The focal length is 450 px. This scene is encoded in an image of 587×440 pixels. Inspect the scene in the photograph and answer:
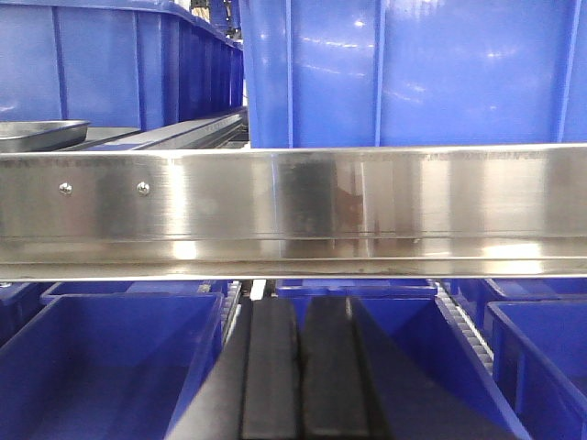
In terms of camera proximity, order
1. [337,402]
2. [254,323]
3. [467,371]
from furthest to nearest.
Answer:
[467,371]
[254,323]
[337,402]

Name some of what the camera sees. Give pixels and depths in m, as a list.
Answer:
- rail (293,206): 0.334 m

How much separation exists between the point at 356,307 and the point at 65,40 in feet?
1.943

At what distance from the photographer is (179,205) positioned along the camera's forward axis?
13.22 inches

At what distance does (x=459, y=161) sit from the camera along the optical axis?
32.1cm

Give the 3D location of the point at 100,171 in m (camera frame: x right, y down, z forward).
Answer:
(-0.138, -0.024, 0.329)

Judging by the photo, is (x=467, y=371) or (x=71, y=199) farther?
(x=467, y=371)

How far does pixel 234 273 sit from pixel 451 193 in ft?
0.562

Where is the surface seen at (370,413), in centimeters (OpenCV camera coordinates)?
(1.2, 3.4, 7.5)

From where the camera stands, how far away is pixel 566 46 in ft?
1.062

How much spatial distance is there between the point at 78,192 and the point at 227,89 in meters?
0.619

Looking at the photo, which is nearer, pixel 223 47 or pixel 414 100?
pixel 414 100

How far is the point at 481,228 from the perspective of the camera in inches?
13.16

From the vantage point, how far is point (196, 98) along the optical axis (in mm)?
712

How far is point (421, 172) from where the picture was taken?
324 millimetres

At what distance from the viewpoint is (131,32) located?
563 millimetres

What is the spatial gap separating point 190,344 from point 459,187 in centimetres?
75.5

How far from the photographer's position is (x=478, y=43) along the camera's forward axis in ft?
1.077
